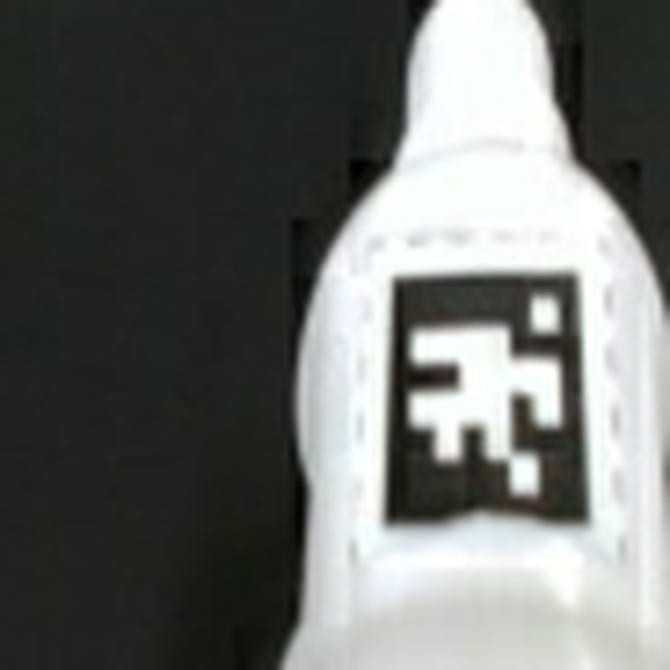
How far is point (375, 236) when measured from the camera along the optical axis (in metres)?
0.13

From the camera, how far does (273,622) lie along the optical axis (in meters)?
0.15

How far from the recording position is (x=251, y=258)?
0.17m

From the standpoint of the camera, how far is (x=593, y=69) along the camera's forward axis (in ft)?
0.61

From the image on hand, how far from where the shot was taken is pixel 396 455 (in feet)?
0.37

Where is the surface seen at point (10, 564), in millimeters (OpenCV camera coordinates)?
(-44, 18, 156)

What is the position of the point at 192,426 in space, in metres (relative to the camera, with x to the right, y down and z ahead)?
(-0.020, 0.007, 0.164)

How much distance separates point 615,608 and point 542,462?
0.49 inches

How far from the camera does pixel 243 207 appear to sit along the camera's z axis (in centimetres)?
17.8

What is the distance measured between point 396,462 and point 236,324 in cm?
6.3

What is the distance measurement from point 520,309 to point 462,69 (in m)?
0.03

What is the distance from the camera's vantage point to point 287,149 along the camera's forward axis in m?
0.18

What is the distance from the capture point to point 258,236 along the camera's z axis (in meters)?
0.17

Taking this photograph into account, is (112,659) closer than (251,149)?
Yes

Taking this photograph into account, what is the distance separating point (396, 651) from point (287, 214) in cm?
8.7

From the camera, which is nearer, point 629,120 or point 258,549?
point 258,549

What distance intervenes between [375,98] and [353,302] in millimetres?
64

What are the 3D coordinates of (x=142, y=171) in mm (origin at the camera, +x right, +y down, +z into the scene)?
(-30, -14, 180)

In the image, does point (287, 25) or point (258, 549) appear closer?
point (258, 549)

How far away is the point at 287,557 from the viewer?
15.6 centimetres

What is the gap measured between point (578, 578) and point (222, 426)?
0.242 ft
